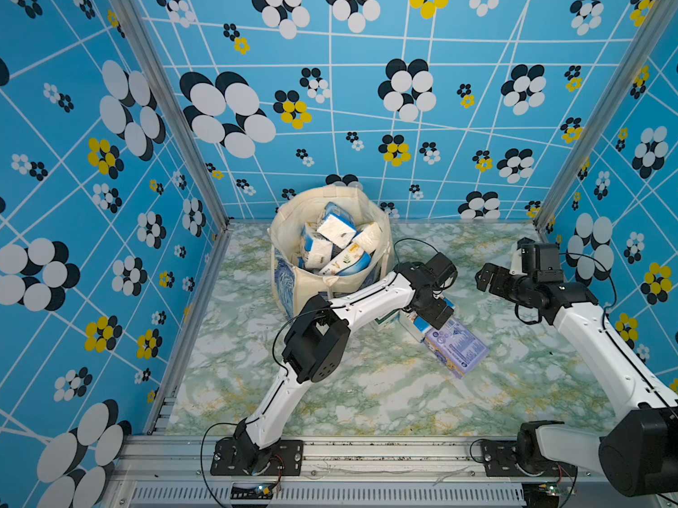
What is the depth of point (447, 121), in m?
0.97
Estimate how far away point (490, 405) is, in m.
0.83
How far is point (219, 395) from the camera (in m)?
0.85
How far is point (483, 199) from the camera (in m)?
1.20
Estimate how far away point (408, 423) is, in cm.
80.3
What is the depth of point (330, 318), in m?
0.57
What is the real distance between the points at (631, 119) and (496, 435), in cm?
86.9
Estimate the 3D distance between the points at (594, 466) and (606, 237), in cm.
66.2
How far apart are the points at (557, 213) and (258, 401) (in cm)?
112.9
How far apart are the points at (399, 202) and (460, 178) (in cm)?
22.4
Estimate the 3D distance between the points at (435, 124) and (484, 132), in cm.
15.3
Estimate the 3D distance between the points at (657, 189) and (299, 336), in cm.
88.6
